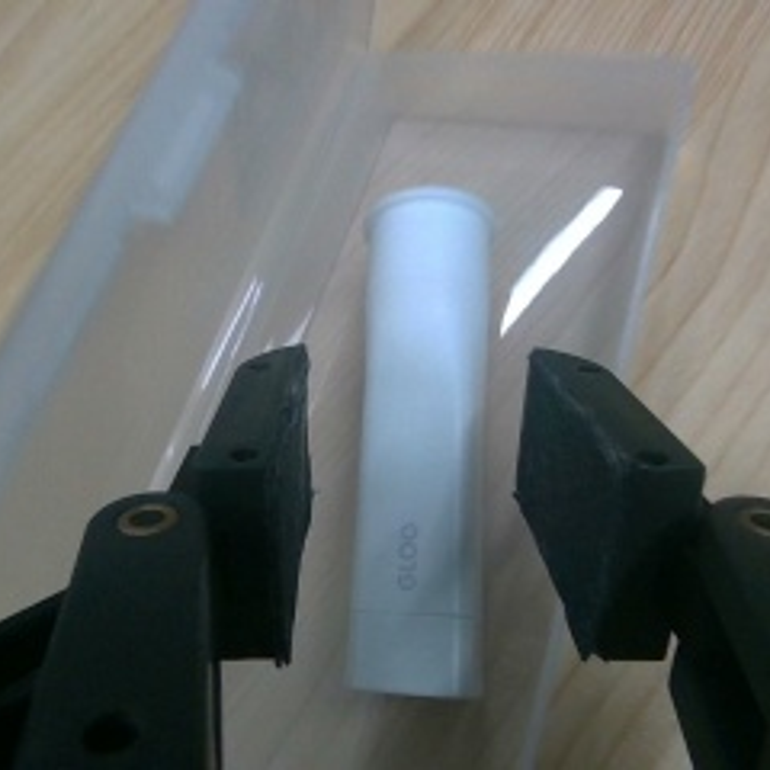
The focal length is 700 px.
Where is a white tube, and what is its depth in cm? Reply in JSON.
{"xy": [421, 434], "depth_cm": 11.3}
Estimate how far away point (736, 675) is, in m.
0.061
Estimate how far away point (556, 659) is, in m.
0.119
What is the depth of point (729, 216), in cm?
14.3
